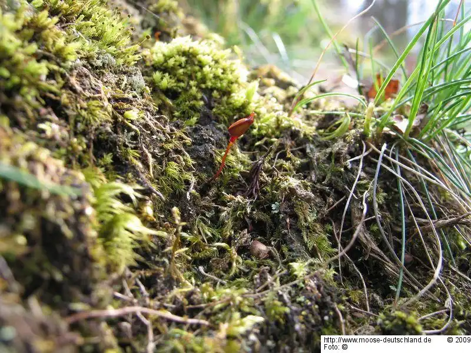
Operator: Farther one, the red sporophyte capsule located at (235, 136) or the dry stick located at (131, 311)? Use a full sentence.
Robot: Comparing the dry stick located at (131, 311) and the red sporophyte capsule located at (235, 136), the more distant object is the red sporophyte capsule.
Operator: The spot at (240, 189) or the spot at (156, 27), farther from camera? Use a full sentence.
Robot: Seen from the camera, of the spot at (240, 189) and the spot at (156, 27) the further one is the spot at (156, 27).
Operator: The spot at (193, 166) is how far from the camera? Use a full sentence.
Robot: Along the camera's viewing axis, the spot at (193, 166) is 10.3 cm out.
